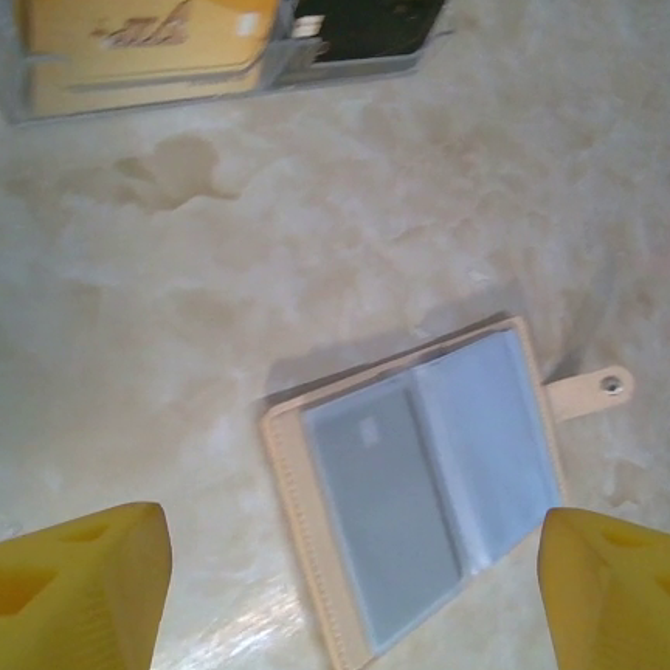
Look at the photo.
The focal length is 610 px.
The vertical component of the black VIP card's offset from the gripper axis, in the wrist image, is 7.6 centimetres up.
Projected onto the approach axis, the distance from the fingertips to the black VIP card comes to 20.7 centimetres.
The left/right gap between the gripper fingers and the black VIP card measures 0.6 centimetres right.
